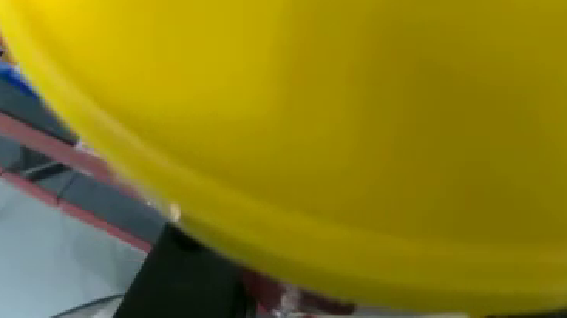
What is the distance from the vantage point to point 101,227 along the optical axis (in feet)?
3.866

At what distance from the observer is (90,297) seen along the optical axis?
3.883 feet

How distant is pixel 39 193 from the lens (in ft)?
3.954

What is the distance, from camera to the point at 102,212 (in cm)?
118.1

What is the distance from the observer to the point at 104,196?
1195 mm

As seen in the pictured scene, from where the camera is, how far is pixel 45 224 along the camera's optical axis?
1.214 metres

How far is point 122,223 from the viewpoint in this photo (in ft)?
3.834

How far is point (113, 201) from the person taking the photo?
1188mm

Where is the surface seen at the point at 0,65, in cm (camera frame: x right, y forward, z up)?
(-46.1, 84.0, 15.4)

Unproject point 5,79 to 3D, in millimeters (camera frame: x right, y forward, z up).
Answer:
(-452, 840, 131)

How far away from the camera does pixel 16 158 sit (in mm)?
1213
